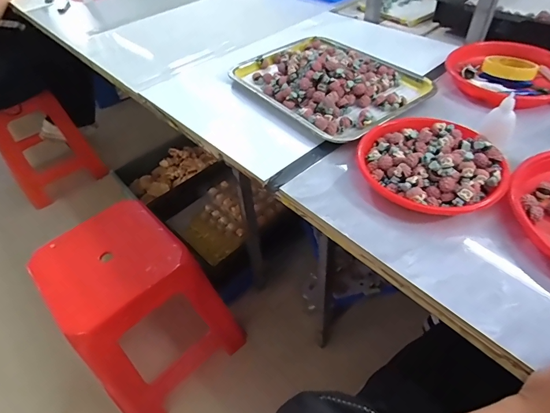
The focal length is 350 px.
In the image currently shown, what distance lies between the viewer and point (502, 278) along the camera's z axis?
0.401 metres

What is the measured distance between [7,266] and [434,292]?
1809mm

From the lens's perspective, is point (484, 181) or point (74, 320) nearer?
point (484, 181)

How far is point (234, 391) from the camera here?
42.96 inches

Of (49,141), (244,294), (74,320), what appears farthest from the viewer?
(49,141)

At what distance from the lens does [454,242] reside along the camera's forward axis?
0.432 metres

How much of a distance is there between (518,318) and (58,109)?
5.813 feet

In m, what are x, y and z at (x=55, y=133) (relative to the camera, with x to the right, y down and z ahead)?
(-0.994, -0.330, 1.611)

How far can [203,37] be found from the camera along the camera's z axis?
1619 mm

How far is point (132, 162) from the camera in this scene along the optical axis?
1.881 meters

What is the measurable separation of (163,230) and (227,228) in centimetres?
41.3

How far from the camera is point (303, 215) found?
49.9 centimetres

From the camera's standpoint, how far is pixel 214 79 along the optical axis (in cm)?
175.4

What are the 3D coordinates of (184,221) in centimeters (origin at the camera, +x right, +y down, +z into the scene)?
(-33.5, 5.5, 131.4)

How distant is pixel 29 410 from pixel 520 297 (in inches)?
50.84

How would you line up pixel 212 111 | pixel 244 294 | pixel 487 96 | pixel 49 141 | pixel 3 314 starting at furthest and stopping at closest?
pixel 212 111 > pixel 49 141 > pixel 3 314 > pixel 244 294 > pixel 487 96

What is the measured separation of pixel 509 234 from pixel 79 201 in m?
1.769

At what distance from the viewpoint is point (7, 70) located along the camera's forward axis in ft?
4.610

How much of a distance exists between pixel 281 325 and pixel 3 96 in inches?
55.51

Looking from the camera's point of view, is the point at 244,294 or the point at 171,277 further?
the point at 244,294

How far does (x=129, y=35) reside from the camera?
5.702 ft

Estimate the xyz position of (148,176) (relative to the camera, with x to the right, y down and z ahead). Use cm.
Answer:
(-60.5, -14.2, 169.5)

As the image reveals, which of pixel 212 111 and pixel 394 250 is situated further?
pixel 212 111
